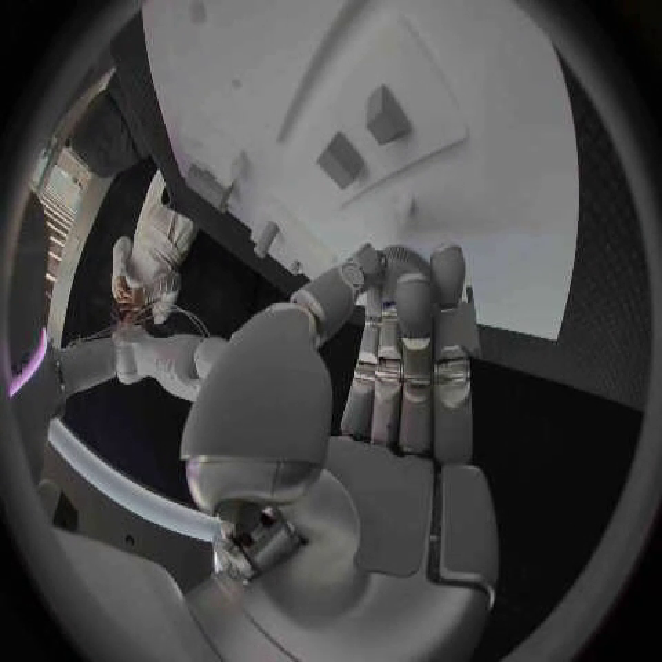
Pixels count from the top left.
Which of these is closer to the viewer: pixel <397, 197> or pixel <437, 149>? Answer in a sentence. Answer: Between pixel <397, 197> and pixel <437, 149>, the lens is nearest to pixel <437, 149>.
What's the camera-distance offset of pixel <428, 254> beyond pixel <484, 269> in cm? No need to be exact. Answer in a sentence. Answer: Pixel <428, 254> sits deeper in the scene than pixel <484, 269>, by 3cm.
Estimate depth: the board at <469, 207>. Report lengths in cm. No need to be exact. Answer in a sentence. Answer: Seen from the camera, the board at <469, 207> lies at a depth of 8cm.
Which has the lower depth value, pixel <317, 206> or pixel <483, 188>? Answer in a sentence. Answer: Weighing pixel <317, 206> against pixel <483, 188> for camera distance, the nearer is pixel <483, 188>.
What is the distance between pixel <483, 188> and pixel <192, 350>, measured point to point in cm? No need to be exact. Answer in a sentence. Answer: A straight line from pixel <483, 188> to pixel <192, 350> would be 46cm long.
